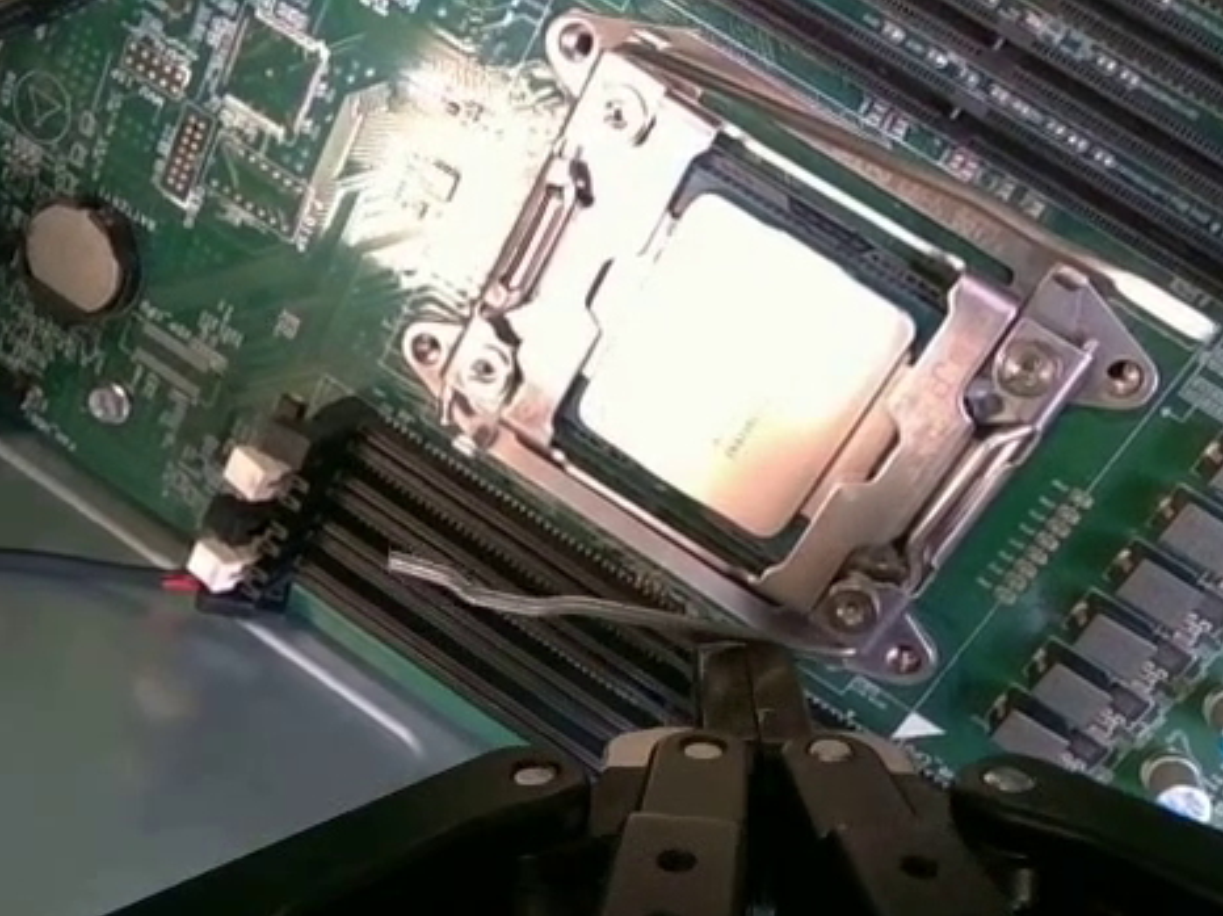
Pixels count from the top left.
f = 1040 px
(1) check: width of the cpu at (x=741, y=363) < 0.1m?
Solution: Yep
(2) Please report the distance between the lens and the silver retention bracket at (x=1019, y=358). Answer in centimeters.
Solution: 14.5cm
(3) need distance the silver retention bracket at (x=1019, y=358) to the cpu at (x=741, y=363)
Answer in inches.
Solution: 1.6in
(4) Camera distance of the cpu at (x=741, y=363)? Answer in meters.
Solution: 0.155m
